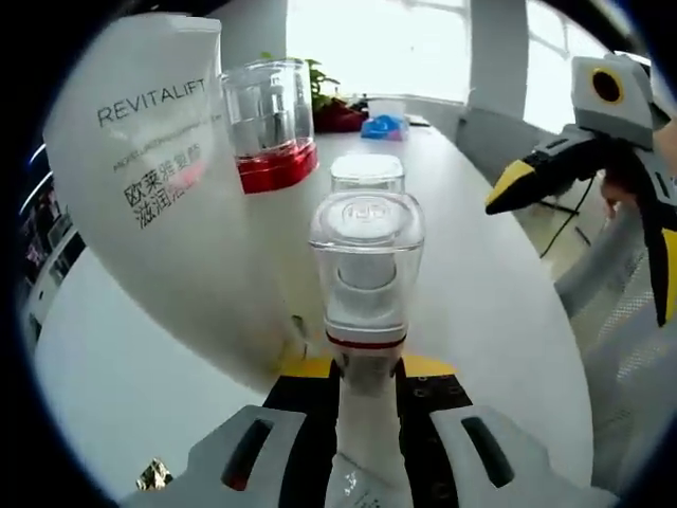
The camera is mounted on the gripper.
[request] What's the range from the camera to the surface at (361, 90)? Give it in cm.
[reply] Roughly 161.4 centimeters.
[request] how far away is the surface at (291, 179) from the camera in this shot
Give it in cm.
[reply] Roughly 7.5 centimeters.
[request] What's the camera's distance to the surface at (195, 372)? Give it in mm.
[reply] Looks like 127 millimeters.
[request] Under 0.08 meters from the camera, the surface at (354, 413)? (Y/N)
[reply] N
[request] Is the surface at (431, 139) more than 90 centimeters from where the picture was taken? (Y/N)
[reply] N
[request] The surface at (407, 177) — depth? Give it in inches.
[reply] It's about 15.0 inches away.
